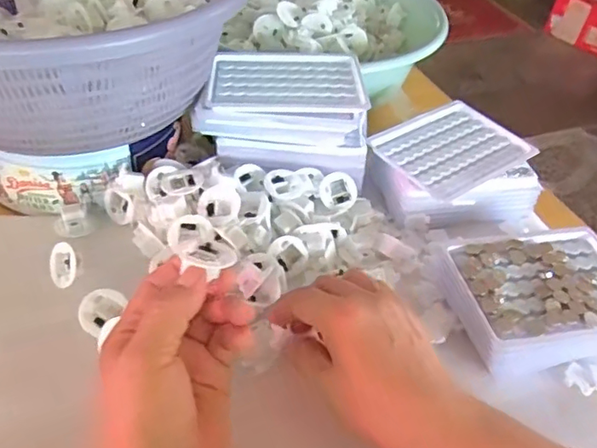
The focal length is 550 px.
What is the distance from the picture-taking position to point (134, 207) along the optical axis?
449 millimetres

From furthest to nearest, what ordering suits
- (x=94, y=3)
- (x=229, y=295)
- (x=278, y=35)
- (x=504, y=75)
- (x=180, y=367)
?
(x=504, y=75)
(x=278, y=35)
(x=94, y=3)
(x=229, y=295)
(x=180, y=367)

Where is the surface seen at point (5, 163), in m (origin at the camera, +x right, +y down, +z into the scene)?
(-0.234, -0.048, 0.439)

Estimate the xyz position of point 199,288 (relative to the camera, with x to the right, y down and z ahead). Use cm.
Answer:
(-5.2, 3.4, 28.8)

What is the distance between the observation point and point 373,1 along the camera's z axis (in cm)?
70.6

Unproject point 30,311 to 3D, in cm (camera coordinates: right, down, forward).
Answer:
(-18.6, 6.0, 38.1)

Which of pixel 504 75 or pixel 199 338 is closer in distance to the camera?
pixel 199 338

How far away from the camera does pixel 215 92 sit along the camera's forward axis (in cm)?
45.3

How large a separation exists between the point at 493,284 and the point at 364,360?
149 mm

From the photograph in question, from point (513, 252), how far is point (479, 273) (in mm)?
40

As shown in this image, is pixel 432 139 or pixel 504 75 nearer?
pixel 432 139

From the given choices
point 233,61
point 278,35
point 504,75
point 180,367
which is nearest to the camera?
point 180,367

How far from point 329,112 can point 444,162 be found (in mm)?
113

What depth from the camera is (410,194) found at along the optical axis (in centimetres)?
46.6

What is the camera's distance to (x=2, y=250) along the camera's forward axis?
1.329ft

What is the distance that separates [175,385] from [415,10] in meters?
0.56

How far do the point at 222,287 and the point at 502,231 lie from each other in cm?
29.4

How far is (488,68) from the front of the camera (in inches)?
85.22

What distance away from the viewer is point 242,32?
0.62 meters

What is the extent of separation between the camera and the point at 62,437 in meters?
0.35

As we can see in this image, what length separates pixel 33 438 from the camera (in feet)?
1.10

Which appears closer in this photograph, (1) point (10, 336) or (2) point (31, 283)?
(1) point (10, 336)

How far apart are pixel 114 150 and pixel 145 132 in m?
0.04
